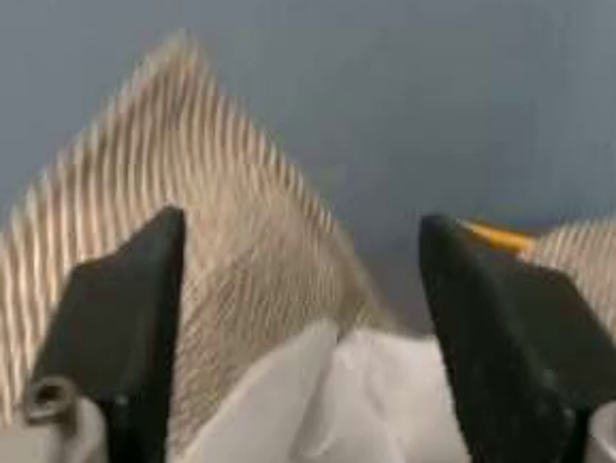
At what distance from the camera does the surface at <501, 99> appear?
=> Roughly 75.0 cm from the viewpoint.
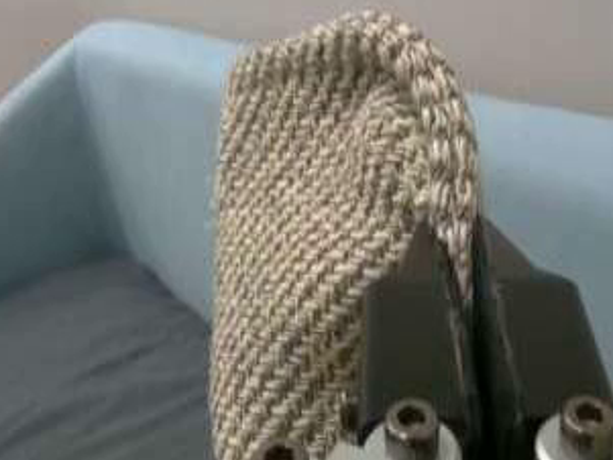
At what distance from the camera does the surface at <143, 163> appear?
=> Roughly 130.8 cm from the viewpoint.
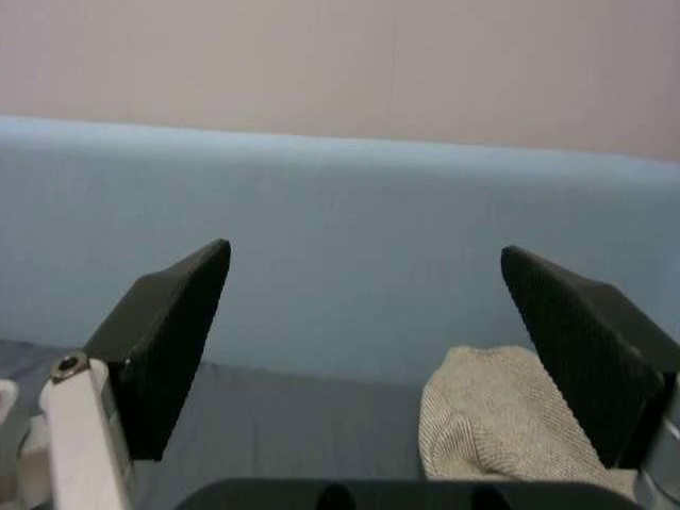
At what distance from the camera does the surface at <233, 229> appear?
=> Roughly 69.8 cm from the viewpoint.
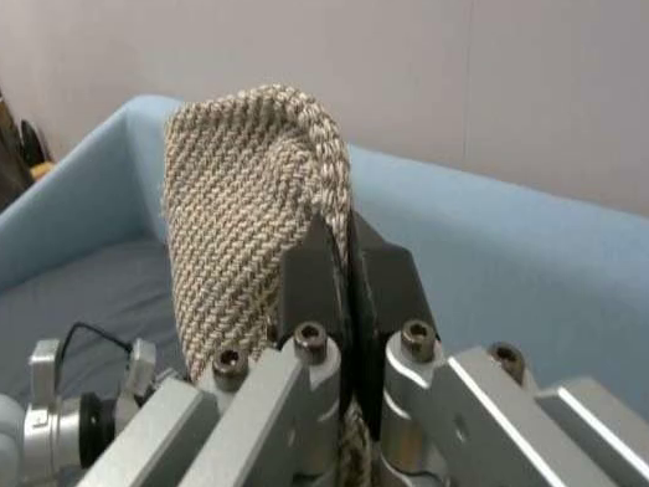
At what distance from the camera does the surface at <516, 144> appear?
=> Roughly 62.2 cm from the viewpoint.
